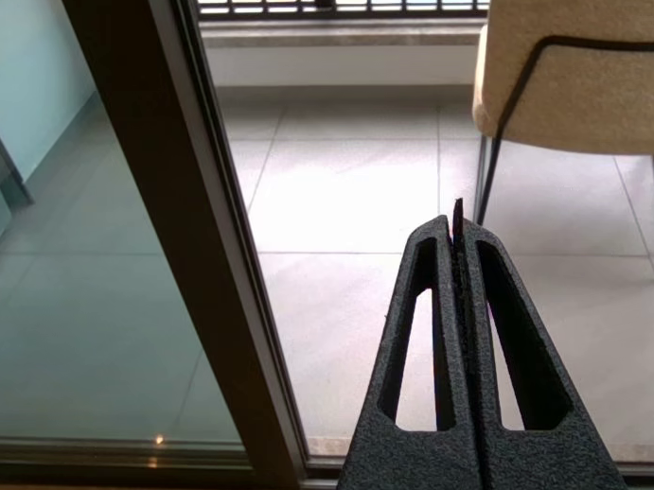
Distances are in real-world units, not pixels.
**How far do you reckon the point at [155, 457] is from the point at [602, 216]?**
About 139.7 centimetres apart.

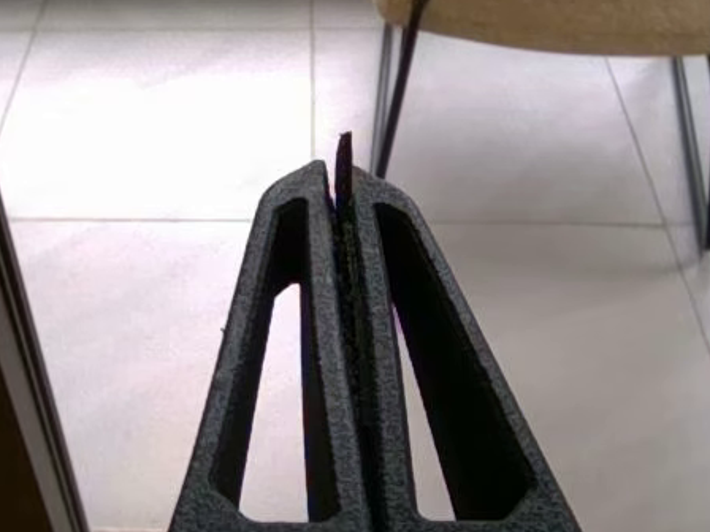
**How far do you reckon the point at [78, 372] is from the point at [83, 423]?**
About 9.3 centimetres apart.

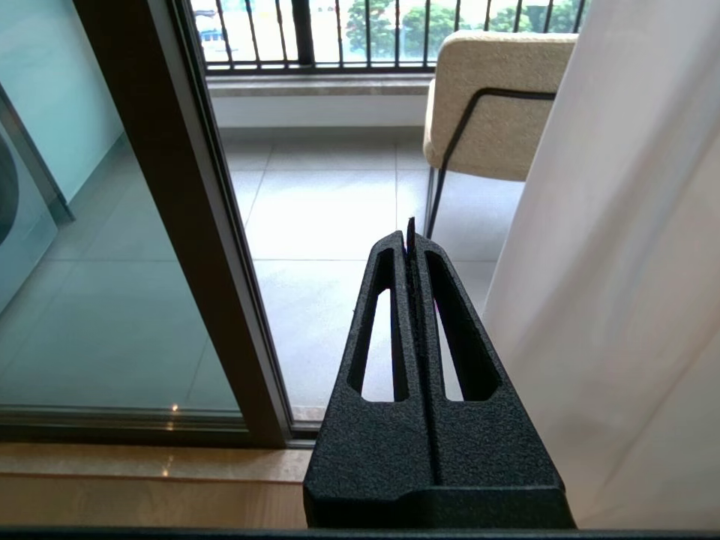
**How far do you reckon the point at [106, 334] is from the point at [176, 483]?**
About 46.3 centimetres apart.

